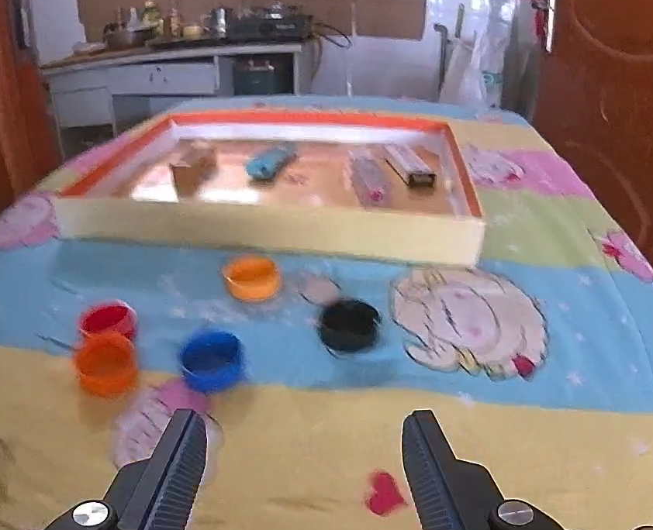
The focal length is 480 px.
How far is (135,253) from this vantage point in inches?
11.78

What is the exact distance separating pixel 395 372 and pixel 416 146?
0.313 meters

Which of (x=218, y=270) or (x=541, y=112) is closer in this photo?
(x=218, y=270)

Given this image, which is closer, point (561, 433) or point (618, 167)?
point (561, 433)

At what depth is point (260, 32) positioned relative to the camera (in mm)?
1706

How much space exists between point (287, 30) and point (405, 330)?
1732 millimetres

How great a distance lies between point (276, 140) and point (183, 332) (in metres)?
0.306

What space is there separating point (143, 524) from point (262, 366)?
146mm

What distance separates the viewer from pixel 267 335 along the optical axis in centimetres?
23.4

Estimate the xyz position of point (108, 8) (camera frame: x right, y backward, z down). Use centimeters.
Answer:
(-113.5, -209.0, -138.9)

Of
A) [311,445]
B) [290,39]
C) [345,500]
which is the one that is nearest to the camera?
[345,500]

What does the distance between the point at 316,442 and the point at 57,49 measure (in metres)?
2.846

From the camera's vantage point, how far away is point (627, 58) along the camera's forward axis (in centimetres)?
67.0

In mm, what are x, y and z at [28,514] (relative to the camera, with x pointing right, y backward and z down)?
(-113, -137, 93)

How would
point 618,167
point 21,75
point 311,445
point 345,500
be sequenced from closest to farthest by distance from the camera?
1. point 345,500
2. point 311,445
3. point 21,75
4. point 618,167

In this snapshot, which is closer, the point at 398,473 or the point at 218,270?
the point at 398,473

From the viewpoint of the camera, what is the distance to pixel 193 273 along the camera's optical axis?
28.1 cm

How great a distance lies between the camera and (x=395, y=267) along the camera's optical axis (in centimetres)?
29.2

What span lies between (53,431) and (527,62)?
1899 millimetres

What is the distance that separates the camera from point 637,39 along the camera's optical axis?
2.055 feet

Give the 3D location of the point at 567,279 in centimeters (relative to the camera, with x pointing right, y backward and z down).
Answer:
(15.7, -28.5, 0.7)

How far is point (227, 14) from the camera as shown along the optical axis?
2053 millimetres

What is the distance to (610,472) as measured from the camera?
0.527ft
